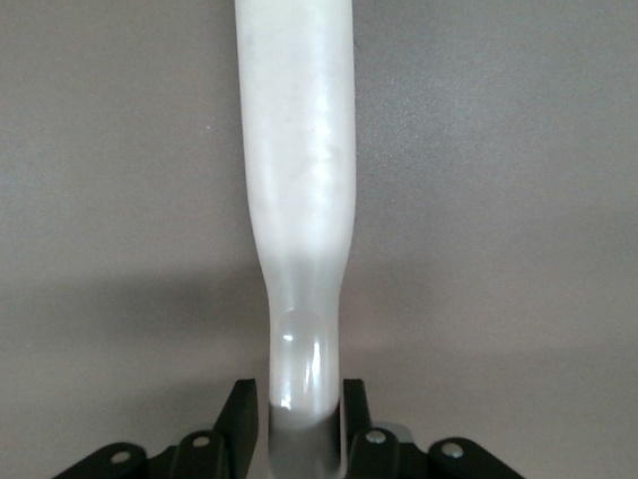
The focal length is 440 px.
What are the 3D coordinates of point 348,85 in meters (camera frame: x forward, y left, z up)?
(0.136, -0.009, 0.048)

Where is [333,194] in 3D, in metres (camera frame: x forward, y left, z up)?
(0.132, -0.004, 0.013)

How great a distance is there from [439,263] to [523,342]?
0.173 feet

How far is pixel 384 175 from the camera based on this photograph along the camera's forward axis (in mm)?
188

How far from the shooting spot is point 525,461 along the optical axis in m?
0.198

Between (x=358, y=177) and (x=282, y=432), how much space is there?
105 millimetres

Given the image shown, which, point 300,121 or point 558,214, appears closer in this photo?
point 300,121

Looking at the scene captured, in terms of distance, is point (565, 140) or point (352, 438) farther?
point (565, 140)

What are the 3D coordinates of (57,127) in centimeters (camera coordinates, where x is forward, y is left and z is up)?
(19.3, 11.5, 4.9)

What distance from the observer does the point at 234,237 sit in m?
0.194

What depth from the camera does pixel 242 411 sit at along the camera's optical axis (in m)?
0.138

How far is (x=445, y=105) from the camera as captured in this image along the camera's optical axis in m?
0.184

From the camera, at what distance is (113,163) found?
19.3cm

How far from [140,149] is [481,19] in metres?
0.156

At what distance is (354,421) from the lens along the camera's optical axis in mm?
128

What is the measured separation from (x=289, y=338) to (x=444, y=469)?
0.186ft

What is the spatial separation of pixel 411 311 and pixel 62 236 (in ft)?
0.523

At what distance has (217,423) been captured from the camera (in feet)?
0.426

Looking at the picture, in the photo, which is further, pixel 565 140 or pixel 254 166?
pixel 565 140

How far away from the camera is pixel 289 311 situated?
136 millimetres
